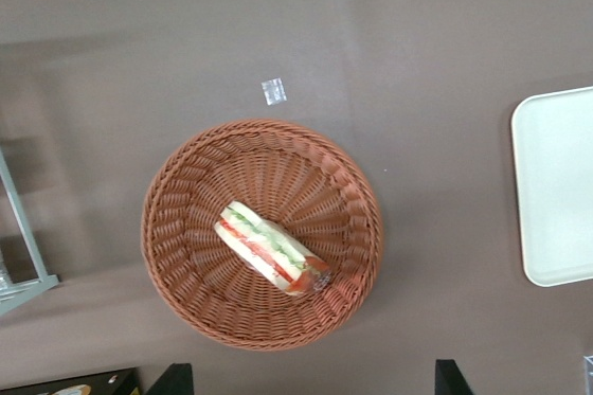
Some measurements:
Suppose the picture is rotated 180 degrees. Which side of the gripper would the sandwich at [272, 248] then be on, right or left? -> right
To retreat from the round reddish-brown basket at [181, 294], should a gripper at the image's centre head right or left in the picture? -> right
